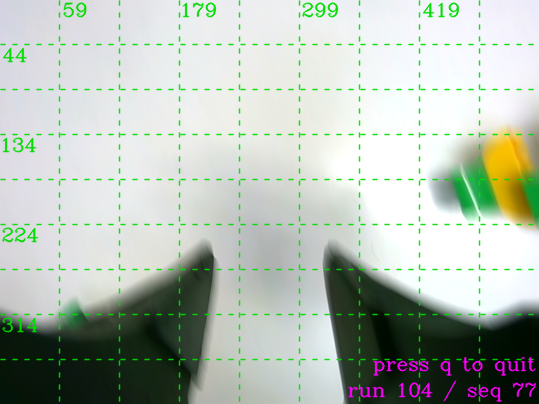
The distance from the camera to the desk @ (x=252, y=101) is 303 mm.
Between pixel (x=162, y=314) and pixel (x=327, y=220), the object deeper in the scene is pixel (x=327, y=220).
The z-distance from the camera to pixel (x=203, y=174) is 315 mm.
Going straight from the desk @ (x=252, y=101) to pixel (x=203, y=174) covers 82 mm.
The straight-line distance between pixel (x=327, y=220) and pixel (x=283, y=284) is 70 mm.
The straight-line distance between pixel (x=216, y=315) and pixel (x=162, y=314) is 250 mm.
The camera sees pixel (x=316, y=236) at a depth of 293 mm.
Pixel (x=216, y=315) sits 315 mm from the camera.
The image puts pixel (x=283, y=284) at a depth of 300 mm.
